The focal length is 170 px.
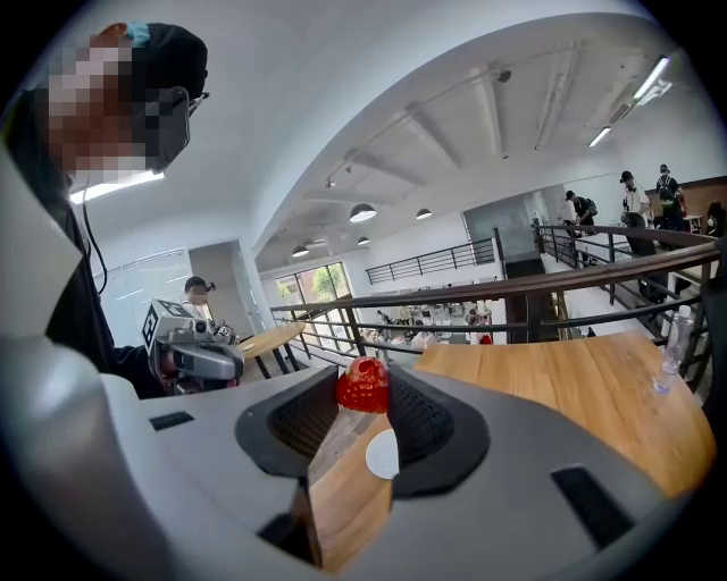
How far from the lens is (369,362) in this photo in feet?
0.367

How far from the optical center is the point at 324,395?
9.4 cm

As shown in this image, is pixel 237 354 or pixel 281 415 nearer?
pixel 281 415

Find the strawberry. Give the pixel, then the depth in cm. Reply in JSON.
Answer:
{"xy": [365, 384], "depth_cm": 10.5}

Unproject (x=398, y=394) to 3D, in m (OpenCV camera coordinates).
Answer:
(0.020, 0.059, 0.095)

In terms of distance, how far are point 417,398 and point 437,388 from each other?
12 millimetres

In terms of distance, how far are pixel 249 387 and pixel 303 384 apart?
0.029m

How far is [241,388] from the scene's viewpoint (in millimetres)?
70

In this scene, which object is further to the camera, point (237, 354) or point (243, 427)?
point (237, 354)

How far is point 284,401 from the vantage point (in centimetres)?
6.7

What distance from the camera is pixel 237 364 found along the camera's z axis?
0.179m

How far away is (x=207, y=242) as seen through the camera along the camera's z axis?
1.916 metres

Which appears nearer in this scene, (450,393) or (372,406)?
(450,393)

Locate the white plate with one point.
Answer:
[384,454]

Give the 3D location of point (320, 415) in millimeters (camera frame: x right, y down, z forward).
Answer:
(-26, 71, 89)

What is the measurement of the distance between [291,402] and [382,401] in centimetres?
6.2

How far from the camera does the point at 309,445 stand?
0.238 feet

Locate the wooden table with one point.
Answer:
[568, 386]

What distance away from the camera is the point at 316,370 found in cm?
10.1

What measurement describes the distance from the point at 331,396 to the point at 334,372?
1.6 centimetres
